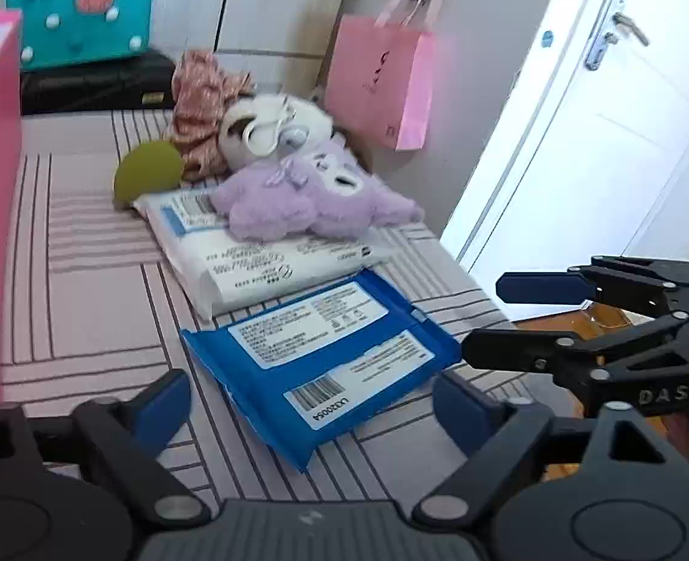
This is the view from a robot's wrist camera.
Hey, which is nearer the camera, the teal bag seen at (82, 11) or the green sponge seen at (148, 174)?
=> The green sponge
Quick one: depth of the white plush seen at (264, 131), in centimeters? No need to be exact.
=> 29 centimeters
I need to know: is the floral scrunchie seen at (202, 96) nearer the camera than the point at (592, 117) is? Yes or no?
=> Yes
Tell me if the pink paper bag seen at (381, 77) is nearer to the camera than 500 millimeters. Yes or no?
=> No
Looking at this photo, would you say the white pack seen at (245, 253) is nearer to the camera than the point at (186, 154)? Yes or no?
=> Yes
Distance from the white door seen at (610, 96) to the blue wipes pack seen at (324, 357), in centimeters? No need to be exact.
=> 100 centimeters
